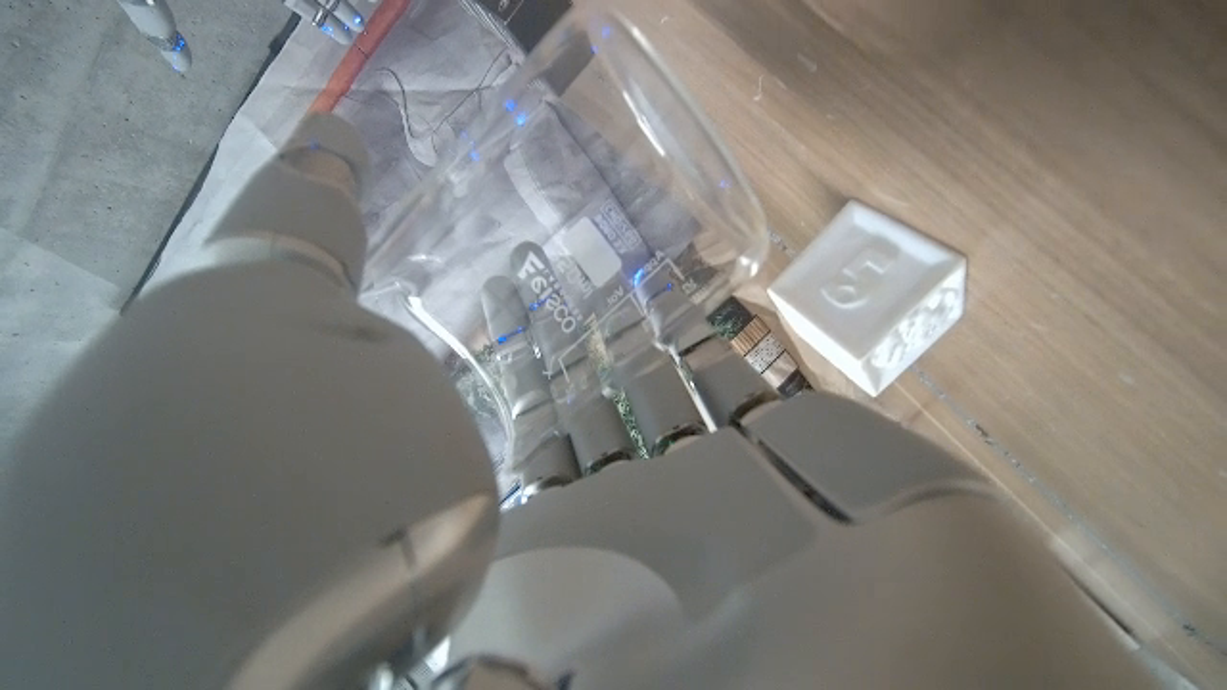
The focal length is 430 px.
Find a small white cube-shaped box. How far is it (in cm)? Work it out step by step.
Pixel: (867, 294)
Edges: (819, 236), (931, 344)
Size in the image = sqrt((931 - 819)**2 + (344 - 236)**2) = 156 px
Physical size ~ 6.8 cm
Depth = focal length * physical size / size in the image = 430 * 6.8 / 156 = 18.7 cm
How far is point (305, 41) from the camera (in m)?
0.735
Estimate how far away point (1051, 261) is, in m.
0.132
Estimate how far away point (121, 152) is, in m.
0.714
